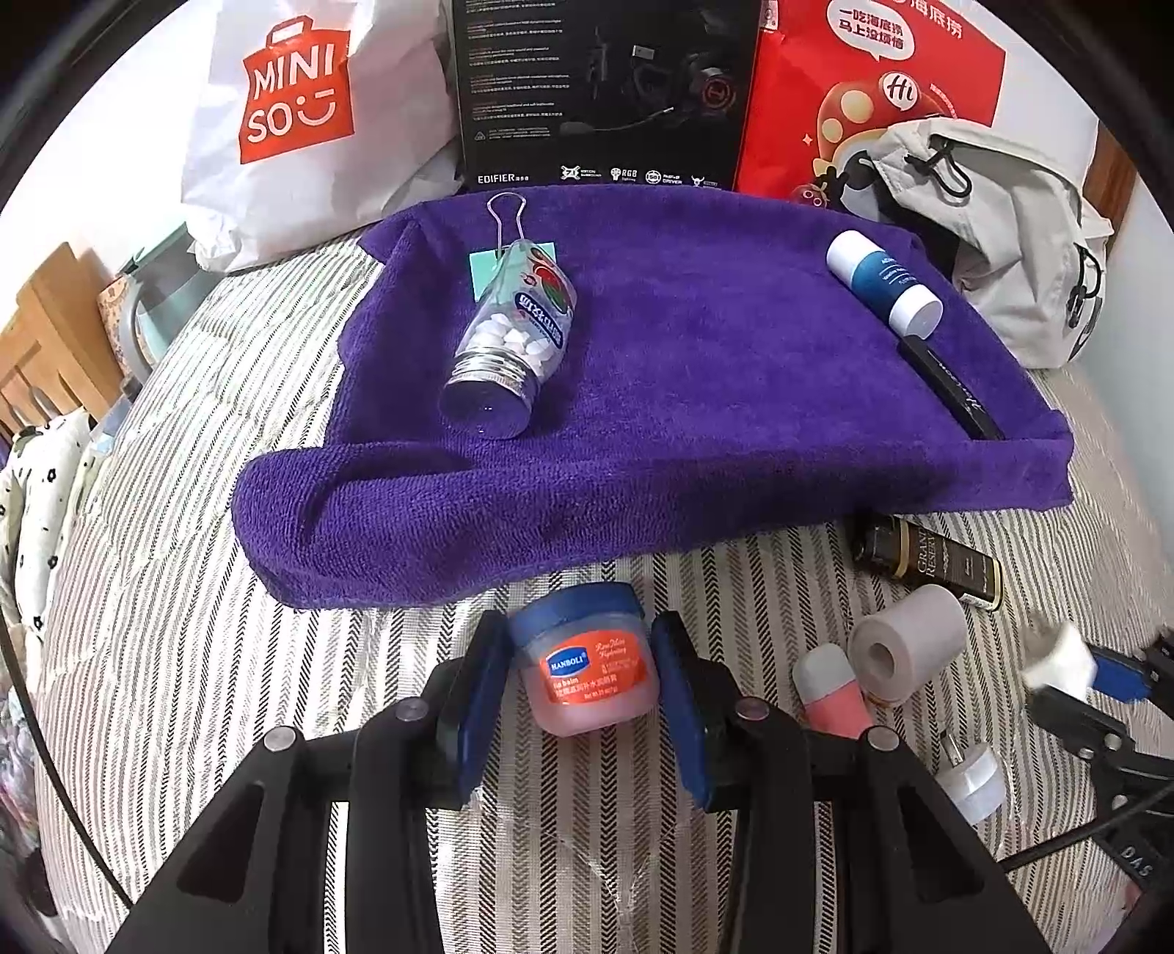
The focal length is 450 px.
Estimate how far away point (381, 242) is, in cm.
19.5
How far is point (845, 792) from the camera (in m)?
0.062
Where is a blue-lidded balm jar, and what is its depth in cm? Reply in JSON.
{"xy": [588, 671], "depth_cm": 10.2}
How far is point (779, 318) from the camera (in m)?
0.198
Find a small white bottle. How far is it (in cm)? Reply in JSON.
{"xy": [878, 279], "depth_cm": 19.0}
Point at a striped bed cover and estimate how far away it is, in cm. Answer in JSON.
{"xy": [580, 846], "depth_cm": 9.4}
